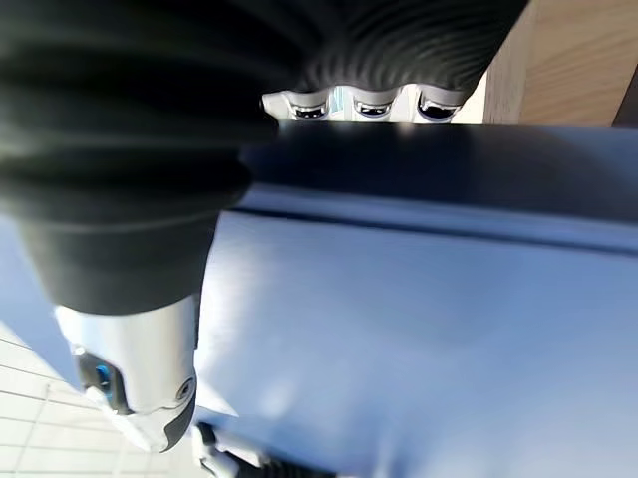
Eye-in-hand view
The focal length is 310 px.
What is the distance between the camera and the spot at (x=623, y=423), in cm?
10.8 centimetres

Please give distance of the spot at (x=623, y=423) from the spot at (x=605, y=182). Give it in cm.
9.3 centimetres

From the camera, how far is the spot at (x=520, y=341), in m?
0.104 metres

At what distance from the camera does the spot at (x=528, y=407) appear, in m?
0.129 metres

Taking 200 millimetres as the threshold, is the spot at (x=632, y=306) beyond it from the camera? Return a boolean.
false

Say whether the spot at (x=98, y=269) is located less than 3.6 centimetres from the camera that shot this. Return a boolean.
false

